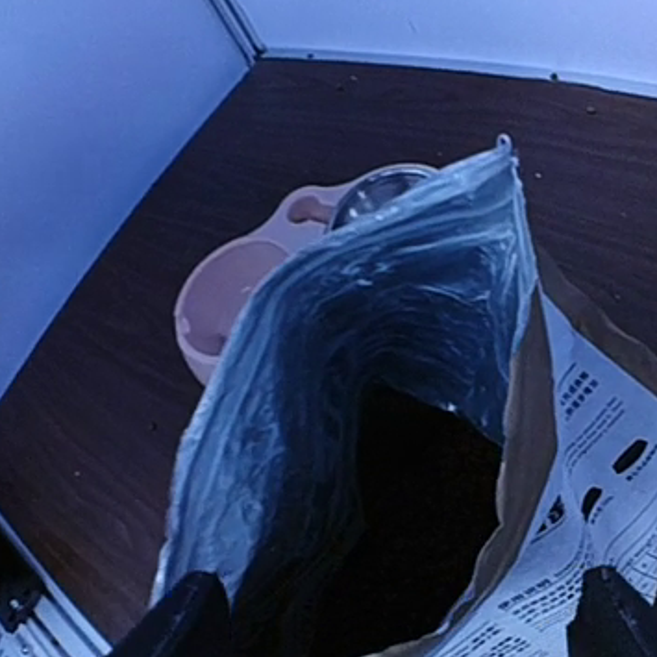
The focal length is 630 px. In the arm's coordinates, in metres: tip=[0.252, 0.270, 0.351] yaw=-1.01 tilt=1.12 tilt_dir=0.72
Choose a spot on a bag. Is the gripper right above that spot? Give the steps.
Bag: at (430, 300)
Where the gripper would land: (529, 650)
Error right in the picture ≈ -0.017 m
Error up in the picture ≈ 0.130 m
Picture right, in the arm's axes = (cos(yaw), sin(yaw)) = (cos(-1.01), sin(-1.01)) = (0.532, -0.847)
Picture up, in the arm's axes = (-sin(yaw), cos(yaw)) = (0.847, 0.532)
Move = error right × picture right + error up × picture up = -0.017 × (0.532, -0.847) + 0.130 × (0.847, 0.532) = (0.101, 0.084) m
Target = tip + move = (0.252, 0.270) + (0.101, 0.084) = (0.353, 0.354) m
Distance to move = √(0.101² + 0.084²) = 0.131 m
Lined up (within 0.02 m)? 0.131 ≥ 0.02, so no
